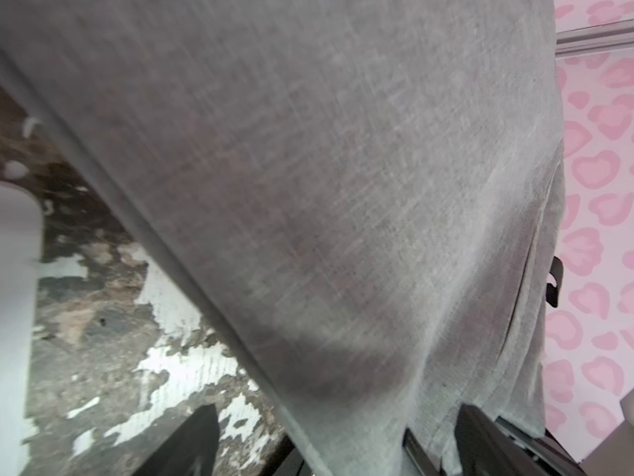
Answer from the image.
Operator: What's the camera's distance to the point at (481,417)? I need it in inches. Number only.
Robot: 3.1
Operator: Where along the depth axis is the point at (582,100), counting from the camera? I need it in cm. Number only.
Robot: 60.5
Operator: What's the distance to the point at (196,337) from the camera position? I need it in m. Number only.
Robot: 0.174
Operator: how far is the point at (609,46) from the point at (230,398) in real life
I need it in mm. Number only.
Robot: 856
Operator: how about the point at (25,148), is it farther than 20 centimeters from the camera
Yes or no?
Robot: No
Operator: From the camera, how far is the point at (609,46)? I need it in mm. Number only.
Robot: 574
